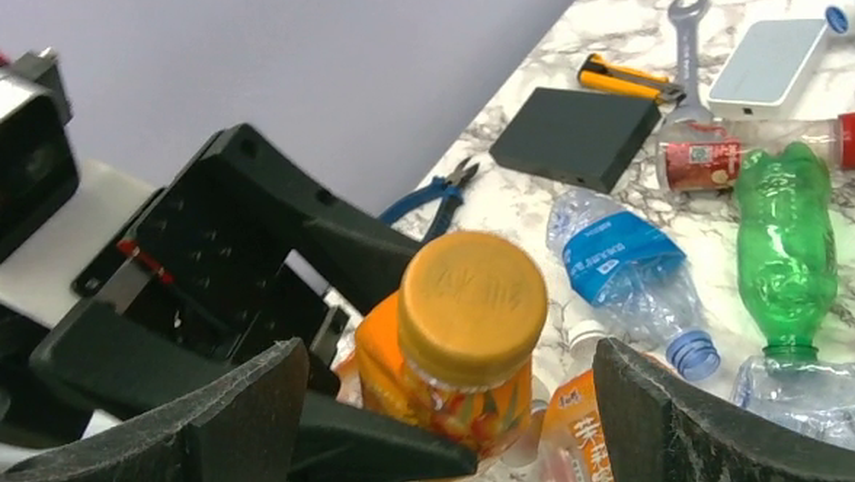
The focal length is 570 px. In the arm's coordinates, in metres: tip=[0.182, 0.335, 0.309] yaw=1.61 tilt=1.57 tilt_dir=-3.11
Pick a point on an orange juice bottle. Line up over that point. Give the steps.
Orange juice bottle: pixel (444, 348)
Where the gripper would land: (447, 354)
Error right in the picture ≈ 0.004 m
Error up in the picture ≈ -0.003 m
Picture right, in the arm's axes = (cos(yaw), sin(yaw)) = (cos(1.61), sin(1.61)) = (-0.039, 0.999)
Picture up, in the arm's axes = (-sin(yaw), cos(yaw)) = (-0.999, -0.039)
Move = error right · picture right + error up · picture up = 0.004 · (-0.039, 0.999) + (-0.003) · (-0.999, -0.039) = (0.003, 0.004) m
Target = tip + move = (0.182, 0.335) + (0.003, 0.004) = (0.185, 0.339) m
Length of the move = √(0.003² + 0.004²) = 0.005 m
Lined up before the move (within 0.02 m)? 0.005 < 0.02, so yes
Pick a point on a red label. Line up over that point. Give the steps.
Red label: pixel (695, 165)
Where the gripper would land: (447, 354)
Error right in the picture ≈ 0.077 m
Error up in the picture ≈ 0.275 m
Picture right, in the arm's axes = (cos(yaw), sin(yaw)) = (cos(1.61), sin(1.61)) = (-0.039, 0.999)
Picture up, in the arm's axes = (-sin(yaw), cos(yaw)) = (-0.999, -0.039)
Move = error right · picture right + error up · picture up = 0.077 · (-0.039, 0.999) + 0.275 · (-0.999, -0.039) = (-0.278, 0.066) m
Target = tip + move = (0.182, 0.335) + (-0.278, 0.066) = (-0.096, 0.401) m
Length of the move = √((-0.278)² + 0.066²) = 0.286 m
Lined up before the move (within 0.02 m)? 0.286 ≥ 0.02, so no
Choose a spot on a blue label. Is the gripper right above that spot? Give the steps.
Blue label: pixel (621, 239)
Where the gripper would land: (447, 354)
Error right in the picture ≈ 0.004 m
Error up in the picture ≈ 0.244 m
Picture right, in the arm's axes = (cos(yaw), sin(yaw)) = (cos(1.61), sin(1.61)) = (-0.039, 0.999)
Picture up, in the arm's axes = (-sin(yaw), cos(yaw)) = (-0.999, -0.039)
Move = error right · picture right + error up · picture up = 0.004 · (-0.039, 0.999) + 0.244 · (-0.999, -0.039) = (-0.244, -0.006) m
Target = tip + move = (0.182, 0.335) + (-0.244, -0.006) = (-0.062, 0.329) m
Length of the move = √((-0.244)² + (-0.006)²) = 0.244 m
Lined up (within 0.02 m)? 0.244 ≥ 0.02, so no
